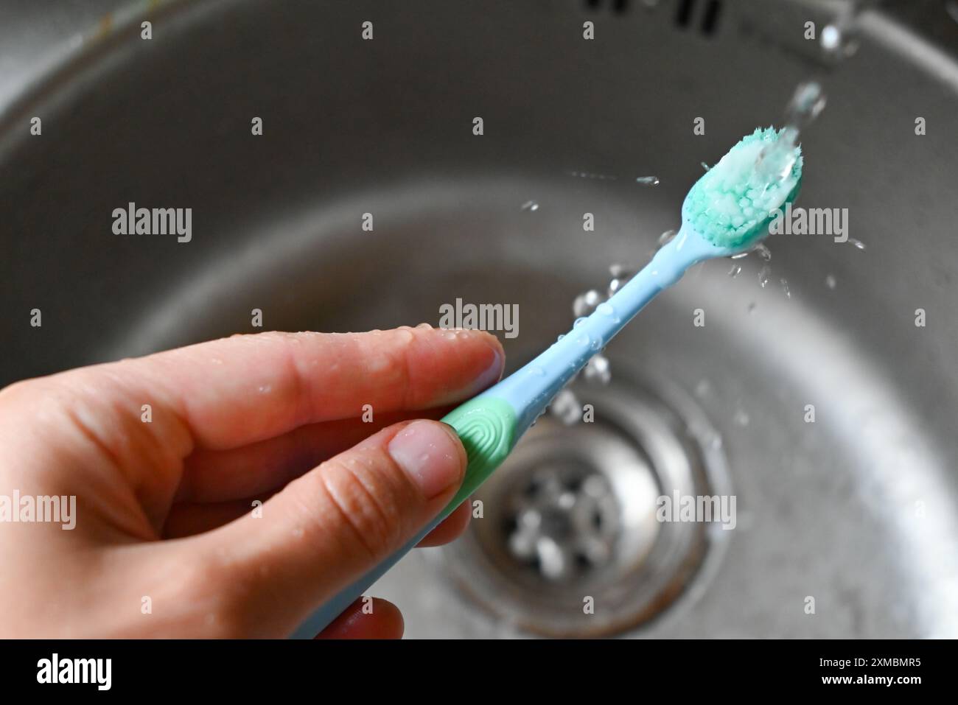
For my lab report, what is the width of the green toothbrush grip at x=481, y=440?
0.7 in
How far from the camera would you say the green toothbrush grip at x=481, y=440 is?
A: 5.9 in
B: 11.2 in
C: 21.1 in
B
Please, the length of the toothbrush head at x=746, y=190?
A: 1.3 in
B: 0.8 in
A
